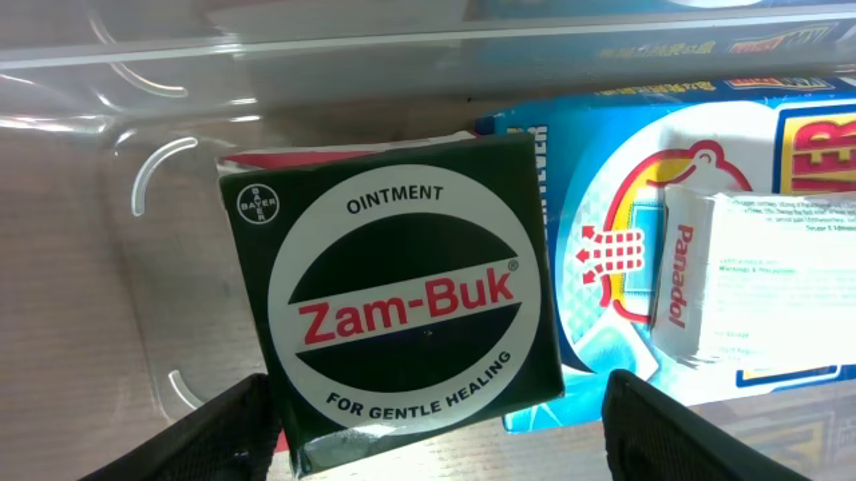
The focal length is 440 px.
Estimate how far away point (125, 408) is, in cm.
15.0
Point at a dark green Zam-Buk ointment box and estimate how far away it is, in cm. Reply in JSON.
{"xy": [391, 238], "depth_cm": 8.4}
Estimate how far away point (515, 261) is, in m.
0.089
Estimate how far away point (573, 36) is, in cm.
14.9
